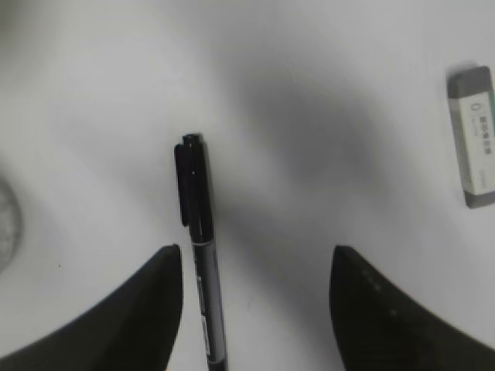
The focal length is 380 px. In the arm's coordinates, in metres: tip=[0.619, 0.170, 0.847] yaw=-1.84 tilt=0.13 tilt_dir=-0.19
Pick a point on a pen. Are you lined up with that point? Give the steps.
Pen: pixel (196, 216)
Spot straight below the gripper: (254, 203)
Gap right in the image ≈ -0.027 m
Gap up in the image ≈ -0.003 m
Image right, in the arm's axes = (cos(yaw), sin(yaw)) = (cos(-1.84), sin(-1.84)) = (-0.266, -0.964)
Image up, in the arm's axes = (-sin(yaw), cos(yaw)) = (0.964, -0.266)
Move = gap right × image right + gap up × image up = -0.027 × (-0.266, -0.964) + (-0.003) × (0.964, -0.266) = (0.004, 0.027) m
New position = tip + move = (0.619, 0.170) + (0.004, 0.027) = (0.623, 0.197) m
Length of the move = √(0.004² + 0.027²) = 0.027 m
Lined up (within 0.02 m)? 0.027 ≥ 0.02, so no
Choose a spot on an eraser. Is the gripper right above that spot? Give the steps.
Eraser: pixel (469, 88)
Spot straight below the gripper: (254, 203)
Gap right in the image ≈ 0.093 m
Gap up in the image ≈ 0.056 m
Image right, in the arm's axes = (cos(yaw), sin(yaw)) = (cos(-1.84), sin(-1.84)) = (-0.266, -0.964)
Image up, in the arm's axes = (-sin(yaw), cos(yaw)) = (0.964, -0.266)
Move = gap right × image right + gap up × image up = 0.093 × (-0.266, -0.964) + 0.056 × (0.964, -0.266) = (0.029, -0.105) m
New position = tip + move = (0.619, 0.170) + (0.029, -0.105) = (0.648, 0.065) m
Length of the move = √(0.029² + (-0.105)²) = 0.109 m
Lined up (within 0.02 m)? 0.109 ≥ 0.02, so no
